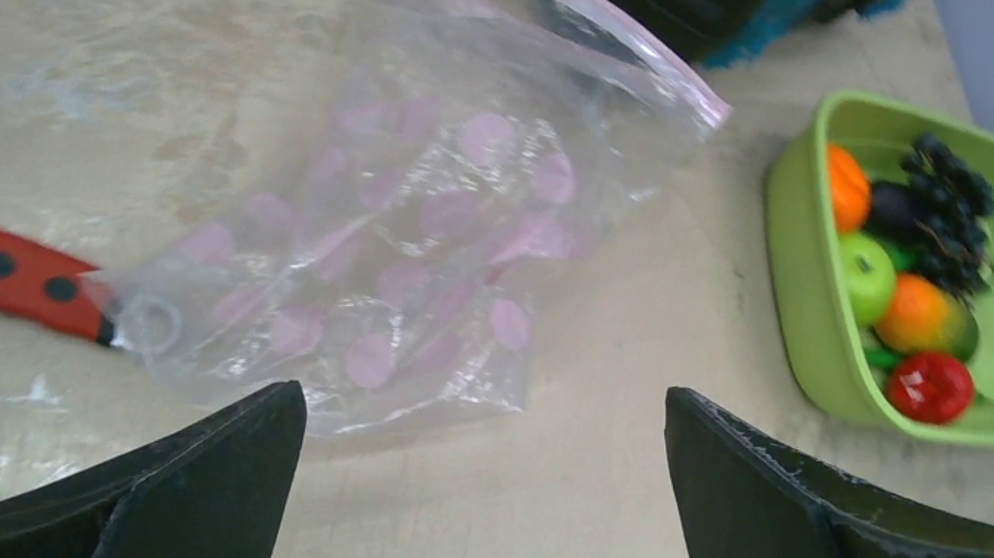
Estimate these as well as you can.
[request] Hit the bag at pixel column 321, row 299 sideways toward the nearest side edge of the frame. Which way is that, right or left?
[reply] Left.
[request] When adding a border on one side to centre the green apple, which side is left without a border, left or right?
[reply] Left.
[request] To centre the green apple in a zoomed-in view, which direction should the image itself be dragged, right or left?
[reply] Left.
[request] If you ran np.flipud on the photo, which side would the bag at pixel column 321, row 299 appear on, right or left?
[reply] Left.
